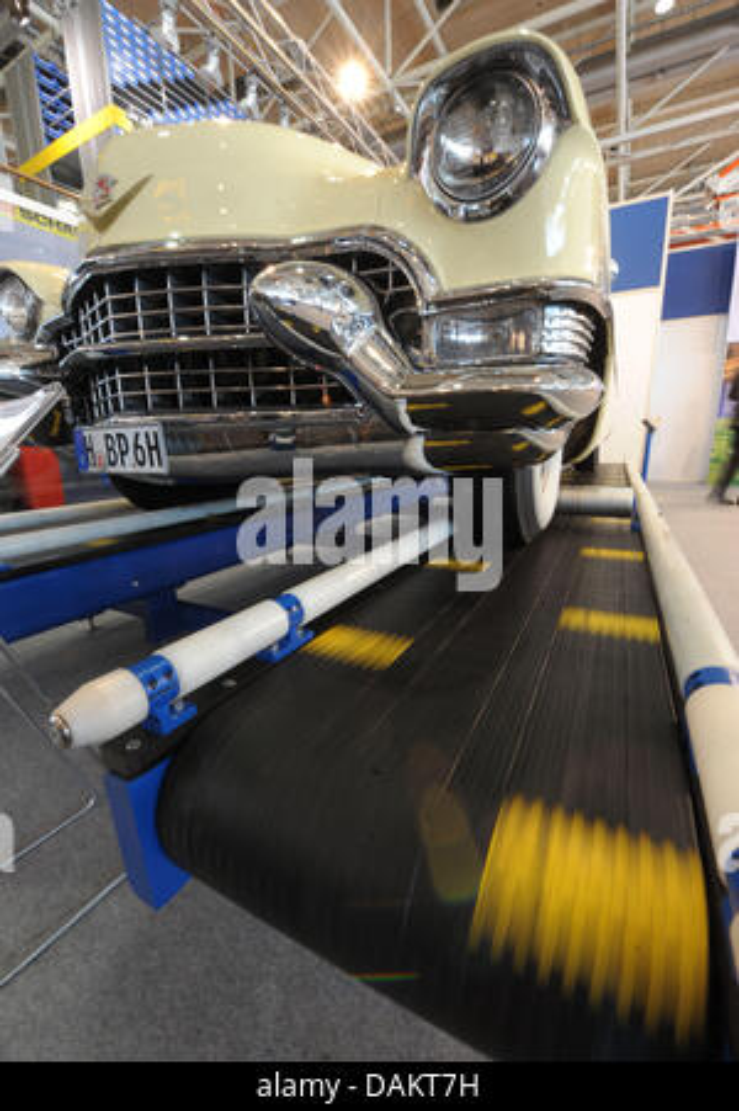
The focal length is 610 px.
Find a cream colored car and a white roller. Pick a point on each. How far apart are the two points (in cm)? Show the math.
Cream colored car: at (351, 294), depth ≈ 137.5 cm
White roller: at (230, 644), depth ≈ 114.8 cm
Gap across the image ≈ 79.0 cm
Depth gap = 137.5 − 114.8 = 22.7 cm
Straight-line distance = √(gap across the image² + depth gap²) = √(79.0² + 22.7²) = 82.2 cm
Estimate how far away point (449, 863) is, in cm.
82.4
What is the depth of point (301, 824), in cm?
90.0
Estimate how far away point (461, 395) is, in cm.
126.6
